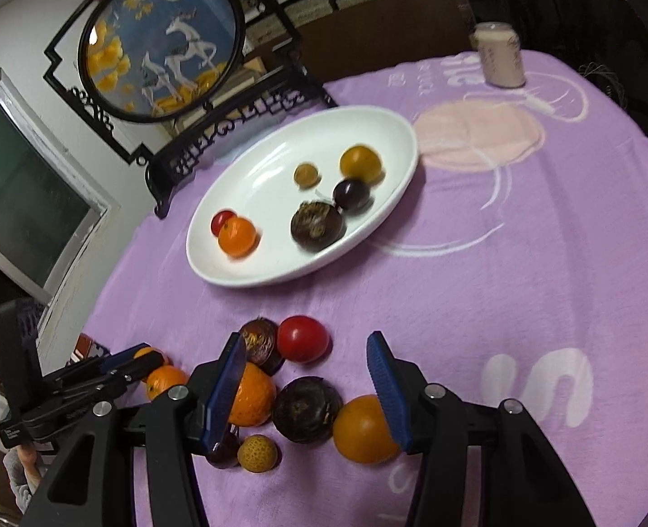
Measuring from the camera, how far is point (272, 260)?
0.777 feet

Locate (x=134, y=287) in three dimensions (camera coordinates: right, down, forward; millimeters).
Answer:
(-291, 36, 357)

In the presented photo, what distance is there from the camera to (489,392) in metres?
0.116

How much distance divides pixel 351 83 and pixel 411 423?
0.552 m

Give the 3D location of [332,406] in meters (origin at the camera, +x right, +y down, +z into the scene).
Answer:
(0.005, 0.076, 0.135)

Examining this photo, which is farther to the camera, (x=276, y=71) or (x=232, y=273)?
(x=276, y=71)

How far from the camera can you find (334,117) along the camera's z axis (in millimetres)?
312

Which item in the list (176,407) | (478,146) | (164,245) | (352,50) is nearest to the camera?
(176,407)

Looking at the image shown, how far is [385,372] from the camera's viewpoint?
93 millimetres

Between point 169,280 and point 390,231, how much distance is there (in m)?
0.271

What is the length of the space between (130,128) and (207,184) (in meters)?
1.128

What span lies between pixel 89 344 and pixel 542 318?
560mm

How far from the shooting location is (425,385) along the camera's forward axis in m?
0.082

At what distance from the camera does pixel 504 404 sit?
6.7 centimetres

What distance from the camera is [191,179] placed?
510 millimetres

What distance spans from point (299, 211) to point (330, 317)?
8.7 centimetres

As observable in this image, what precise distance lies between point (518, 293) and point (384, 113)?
21.9 cm

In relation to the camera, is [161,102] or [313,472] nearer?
[313,472]

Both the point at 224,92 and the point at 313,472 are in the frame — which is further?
the point at 224,92

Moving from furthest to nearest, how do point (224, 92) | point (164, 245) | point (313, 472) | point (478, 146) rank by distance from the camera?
point (224, 92), point (164, 245), point (478, 146), point (313, 472)

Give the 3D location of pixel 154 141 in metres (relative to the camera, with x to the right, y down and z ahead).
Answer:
(-0.902, -0.668, 1.196)

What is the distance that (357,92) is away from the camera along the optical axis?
1.355 feet

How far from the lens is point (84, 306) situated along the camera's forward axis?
2.995 feet
